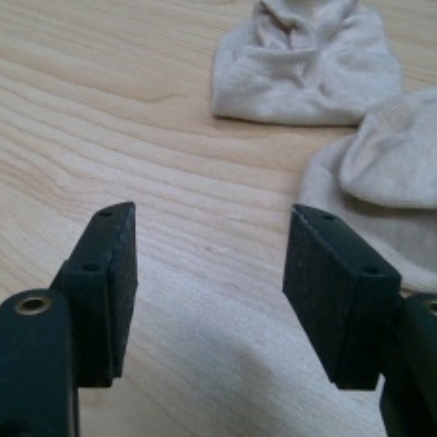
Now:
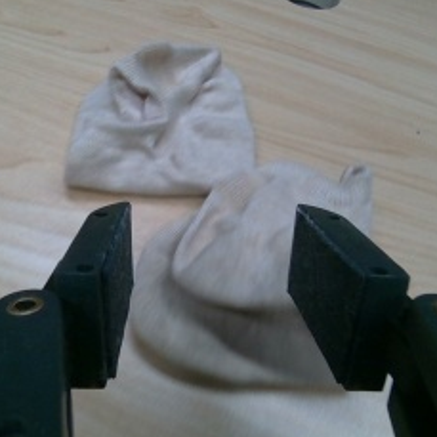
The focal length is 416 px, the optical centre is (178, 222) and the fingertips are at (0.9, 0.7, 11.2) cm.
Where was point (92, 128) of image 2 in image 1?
[242, 57]
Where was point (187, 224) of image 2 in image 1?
[346, 144]
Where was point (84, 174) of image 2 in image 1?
[234, 102]
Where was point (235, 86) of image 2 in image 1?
[376, 22]
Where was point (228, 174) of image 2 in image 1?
[382, 100]
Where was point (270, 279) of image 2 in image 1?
out of view
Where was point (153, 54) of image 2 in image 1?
out of view
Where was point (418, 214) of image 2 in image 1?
out of view
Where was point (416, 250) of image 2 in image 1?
out of view
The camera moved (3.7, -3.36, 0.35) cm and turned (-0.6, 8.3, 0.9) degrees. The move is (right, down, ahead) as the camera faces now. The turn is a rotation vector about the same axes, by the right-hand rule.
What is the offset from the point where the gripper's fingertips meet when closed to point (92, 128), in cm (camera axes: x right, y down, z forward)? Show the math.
In image 1: (242, 57)
Lens distortion: small
With the camera's turn undone = (242, 57) rotated by (0.6, -8.3, -0.9) degrees = (179, 53)
Parallax in x = 179 - 92 = 87 px
Pixels from centre = 179 - 178 = 1 px
Depth = (focal length * move right - pixels from centre * move ahead) / parallax = (416 * 3.7 - 1 * 0.35) / 87 = (1539.2 - 0.35) / 87 = 1538.85 / 87 = 17.7 cm
Right of the camera = (x - centre x) * depth / focal length = (92 - 178) * 17.7 / 416 = -3.7 cm
Down from the camera = (y - centre y) * depth / focal length = (128 - 222) * 17.7 / 416 = -4.0 cm
From the fingertips = (right, down, depth) - fingertips = (-3.7, -4.0, 17.7) - (0.9, 0.7, 11.2) = (-4.6, -4.7, 6.5) cm
Between the fingers? no
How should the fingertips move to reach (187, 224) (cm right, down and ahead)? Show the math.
In image 1: (346, 144)
Lens distortion: small
With the camera's turn undone = (346, 144) rotated by (0.6, -8.3, -0.9) degrees = (278, 141)
Parallax in x = 278 - 187 = 91 px
Pixels from centre = 278 - 178 = 100 px
Depth = (focal length * move right - pixels from centre * move ahead) / parallax = (416 * 3.7 - 100 * 0.35) / 91 = (1539.2 - 35) / 91 = 1504.2 / 91 = 16.5 cm
Right of the camera = (x - centre x) * depth / focal length = (187 - 178) * 16.5 / 416 = 0.4 cm
Down from the camera = (y - centre y) * depth / focal length = (224 - 222) * 16.5 / 416 = 0.1 cm
From the fingertips = (right, down, depth) - fingertips = (0.4, 0.1, 16.5) - (0.9, 0.7, 11.2) = (-0.5, -0.6, 5.3) cm
Between the fingers? no
